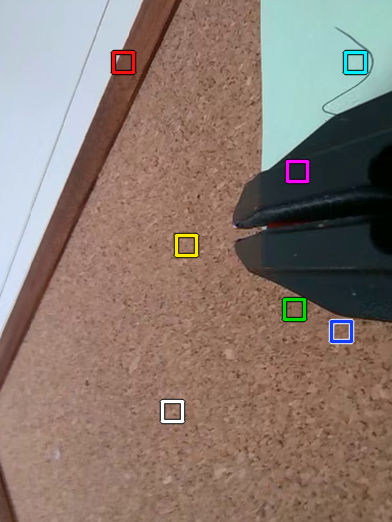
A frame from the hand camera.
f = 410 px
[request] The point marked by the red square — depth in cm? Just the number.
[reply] 15.7
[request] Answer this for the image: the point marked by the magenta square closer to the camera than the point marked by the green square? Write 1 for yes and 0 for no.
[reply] 1
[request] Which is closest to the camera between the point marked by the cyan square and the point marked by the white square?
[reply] point marked by the cyan square
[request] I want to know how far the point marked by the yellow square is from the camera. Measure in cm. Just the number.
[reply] 13.2
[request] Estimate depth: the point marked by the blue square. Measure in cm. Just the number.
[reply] 9.3
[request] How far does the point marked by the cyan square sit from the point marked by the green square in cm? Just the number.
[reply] 6.1
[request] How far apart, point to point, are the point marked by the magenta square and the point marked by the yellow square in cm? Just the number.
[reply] 6.4
